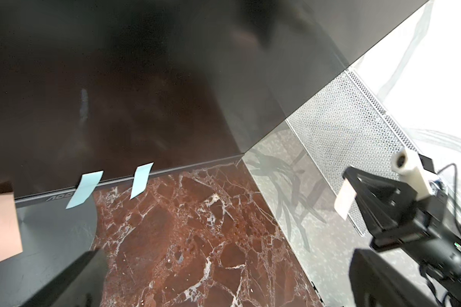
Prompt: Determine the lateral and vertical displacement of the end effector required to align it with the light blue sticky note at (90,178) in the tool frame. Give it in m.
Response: The alignment correction needed for the light blue sticky note at (90,178) in the gripper's frame is 0.140 m left and 0.082 m down.

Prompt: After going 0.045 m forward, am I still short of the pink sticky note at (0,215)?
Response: yes

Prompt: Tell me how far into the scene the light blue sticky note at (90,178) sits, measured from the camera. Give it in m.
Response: Roughly 0.262 m from the viewpoint.

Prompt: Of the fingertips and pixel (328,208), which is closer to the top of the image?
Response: Pixel (328,208) is nearer the top of the image than the fingertips.

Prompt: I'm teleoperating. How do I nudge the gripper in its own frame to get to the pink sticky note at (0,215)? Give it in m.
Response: In the end effector's own frame, reaching the pink sticky note at (0,215) takes a move of 0.193 m left, 0.080 m down and 0.098 m forward.

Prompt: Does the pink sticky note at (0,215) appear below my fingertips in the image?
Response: No.

